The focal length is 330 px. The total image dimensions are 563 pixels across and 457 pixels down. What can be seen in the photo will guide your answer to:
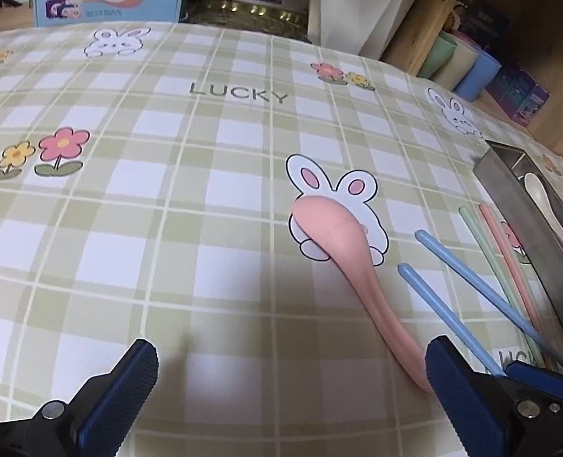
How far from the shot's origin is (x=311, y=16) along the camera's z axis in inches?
17.18

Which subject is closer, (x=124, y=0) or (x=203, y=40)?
(x=203, y=40)

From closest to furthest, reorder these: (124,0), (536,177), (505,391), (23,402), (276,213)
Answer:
(505,391) → (23,402) → (276,213) → (536,177) → (124,0)

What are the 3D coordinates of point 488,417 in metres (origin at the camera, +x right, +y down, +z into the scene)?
(0.050, 0.045, 0.059)

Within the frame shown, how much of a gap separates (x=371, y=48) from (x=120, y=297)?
0.471 metres

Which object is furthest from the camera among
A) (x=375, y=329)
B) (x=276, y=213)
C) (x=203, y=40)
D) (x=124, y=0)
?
(x=124, y=0)

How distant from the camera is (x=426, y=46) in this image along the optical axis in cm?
39.9

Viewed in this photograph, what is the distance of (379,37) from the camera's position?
0.419 metres

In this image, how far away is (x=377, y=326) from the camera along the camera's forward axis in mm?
179

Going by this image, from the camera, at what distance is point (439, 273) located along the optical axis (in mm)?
217

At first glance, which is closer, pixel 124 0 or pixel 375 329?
pixel 375 329

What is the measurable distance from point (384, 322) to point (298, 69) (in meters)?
0.297

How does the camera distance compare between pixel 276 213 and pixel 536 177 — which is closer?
pixel 276 213

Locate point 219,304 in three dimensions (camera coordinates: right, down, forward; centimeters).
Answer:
(-3.2, 3.9, 16.5)

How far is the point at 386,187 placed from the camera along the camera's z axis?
258mm

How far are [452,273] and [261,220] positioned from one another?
0.144m

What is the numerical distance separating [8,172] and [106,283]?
12.7 cm

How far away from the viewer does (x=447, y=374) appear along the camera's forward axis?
85 mm

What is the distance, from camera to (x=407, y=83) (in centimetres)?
41.3

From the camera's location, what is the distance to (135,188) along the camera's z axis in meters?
0.195

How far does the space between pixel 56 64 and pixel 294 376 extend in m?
0.372

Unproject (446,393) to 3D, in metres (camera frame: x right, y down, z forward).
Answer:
(0.050, 0.050, 0.083)

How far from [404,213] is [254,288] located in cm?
13.7
